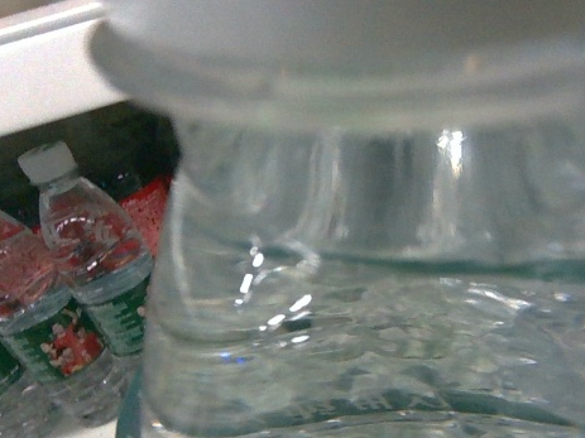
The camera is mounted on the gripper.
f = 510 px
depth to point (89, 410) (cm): 41
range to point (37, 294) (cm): 37
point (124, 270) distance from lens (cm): 37
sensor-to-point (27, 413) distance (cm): 42
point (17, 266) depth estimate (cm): 36
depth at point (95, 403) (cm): 41
